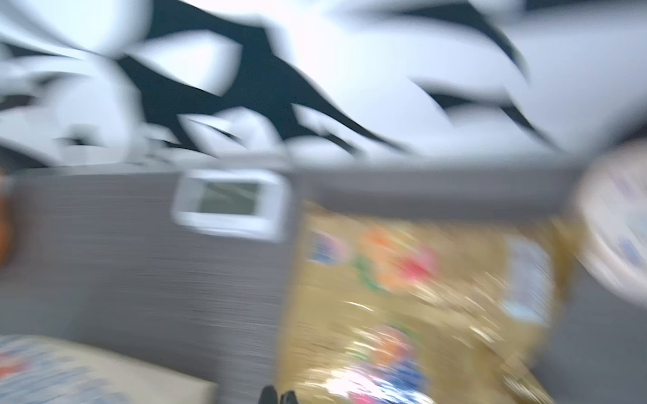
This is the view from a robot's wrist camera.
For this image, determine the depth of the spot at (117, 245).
46.5 centimeters

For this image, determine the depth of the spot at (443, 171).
39.7 centimeters

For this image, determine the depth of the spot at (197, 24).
31.7 centimeters

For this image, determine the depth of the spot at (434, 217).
37.1 centimeters

